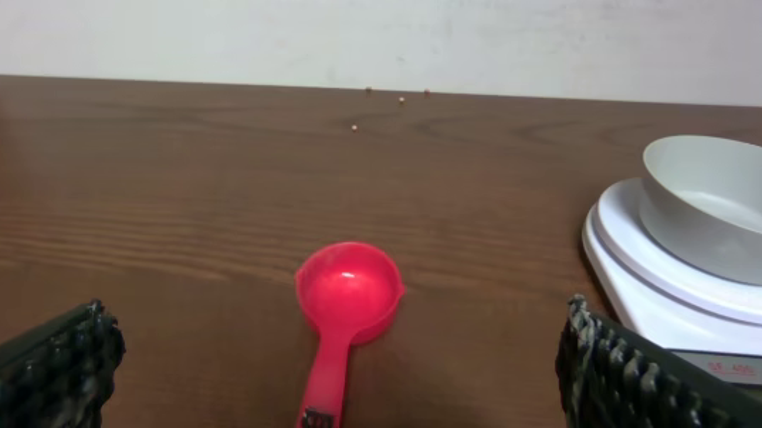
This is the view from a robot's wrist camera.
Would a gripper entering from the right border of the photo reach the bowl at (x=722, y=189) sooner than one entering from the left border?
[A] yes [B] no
A

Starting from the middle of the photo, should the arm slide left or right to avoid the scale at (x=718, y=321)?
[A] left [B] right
A

